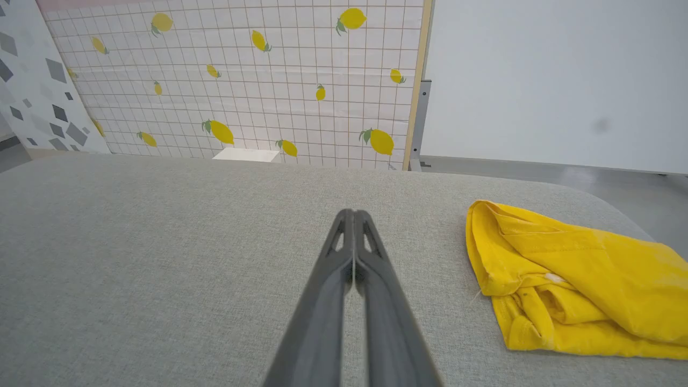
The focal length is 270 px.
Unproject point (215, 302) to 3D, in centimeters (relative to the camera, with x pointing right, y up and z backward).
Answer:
(-10.8, -9.2, -22.3)

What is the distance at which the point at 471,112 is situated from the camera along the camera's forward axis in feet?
3.175

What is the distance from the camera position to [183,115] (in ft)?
3.146

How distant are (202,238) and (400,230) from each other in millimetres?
215

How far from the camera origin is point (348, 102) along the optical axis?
33.04 inches

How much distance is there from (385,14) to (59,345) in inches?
33.11

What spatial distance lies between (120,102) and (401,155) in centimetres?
105.4

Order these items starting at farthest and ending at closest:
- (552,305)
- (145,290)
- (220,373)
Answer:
(145,290) > (552,305) > (220,373)

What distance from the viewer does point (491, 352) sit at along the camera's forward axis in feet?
0.630

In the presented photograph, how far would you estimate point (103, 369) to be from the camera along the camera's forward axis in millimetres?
182

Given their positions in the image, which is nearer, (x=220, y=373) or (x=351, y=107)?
(x=220, y=373)

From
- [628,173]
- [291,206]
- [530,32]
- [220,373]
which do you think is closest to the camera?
[220,373]

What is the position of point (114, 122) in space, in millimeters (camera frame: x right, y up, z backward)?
(-908, 282, -1023)

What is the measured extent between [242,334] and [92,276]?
171 millimetres

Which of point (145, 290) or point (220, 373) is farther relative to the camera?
point (145, 290)

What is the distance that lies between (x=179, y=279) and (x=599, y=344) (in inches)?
13.38

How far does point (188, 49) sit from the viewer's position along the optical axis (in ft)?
2.690

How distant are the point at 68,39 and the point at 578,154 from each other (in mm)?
1876

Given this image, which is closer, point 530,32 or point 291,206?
point 291,206

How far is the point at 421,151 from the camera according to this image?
1.089 m

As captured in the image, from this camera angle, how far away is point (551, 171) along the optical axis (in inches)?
41.11

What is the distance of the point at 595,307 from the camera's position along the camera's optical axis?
198 millimetres

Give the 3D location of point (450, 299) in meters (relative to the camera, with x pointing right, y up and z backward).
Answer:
(0.090, -0.090, -0.226)
